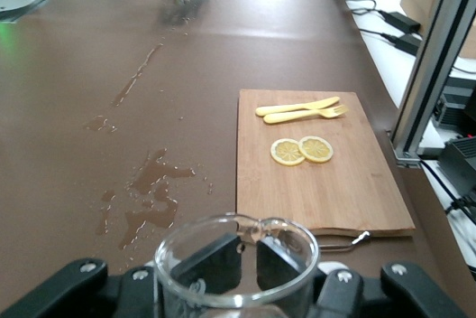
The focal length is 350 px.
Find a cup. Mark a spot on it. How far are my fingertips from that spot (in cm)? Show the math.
Where the fingertips would meet: at (252, 244), depth ≈ 16.4 cm
Cup: at (235, 273), depth ≈ 13.1 cm
Forward = object depth − fingertip depth = 13.1 − 16.4 = -3.3 cm
Right of the fingertips ≈ -0.4 cm
Down from the fingertips ≈ -0.1 cm
Straight-line distance = √(forward² + right² + down²) = √((-3.3)² + (-0.4)² + (-0.1)²) = 3.3 cm
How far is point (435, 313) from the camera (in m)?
0.086
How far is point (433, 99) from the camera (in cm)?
53.4
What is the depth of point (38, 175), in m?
0.513
